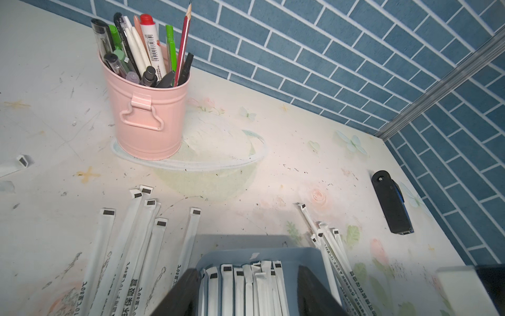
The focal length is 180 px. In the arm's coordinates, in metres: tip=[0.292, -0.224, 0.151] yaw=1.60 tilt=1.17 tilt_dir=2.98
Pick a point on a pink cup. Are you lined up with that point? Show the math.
Pink cup: at (148, 110)
Spot straight below the gripper: (193, 294)
Gap right in the image ~ -0.096 m
Gap up in the image ~ 0.151 m
Image right, in the arm's axes = (cos(yaw), sin(yaw)) = (cos(1.60), sin(1.60)) = (-0.029, 1.000)
Image up, in the arm's axes = (-sin(yaw), cos(yaw)) = (-1.000, -0.029)
Move = gap right * image right + gap up * image up = -0.096 * (-0.029, 1.000) + 0.151 * (-1.000, -0.029) = (-0.148, -0.100) m
New position = tip + move = (0.292, -0.224) + (-0.148, -0.100) = (0.144, -0.324) m
Distance to move = sqrt((-0.148)**2 + (-0.100)**2) = 0.179 m
Lined up (within 0.02 m)? 0.179 >= 0.02, so no
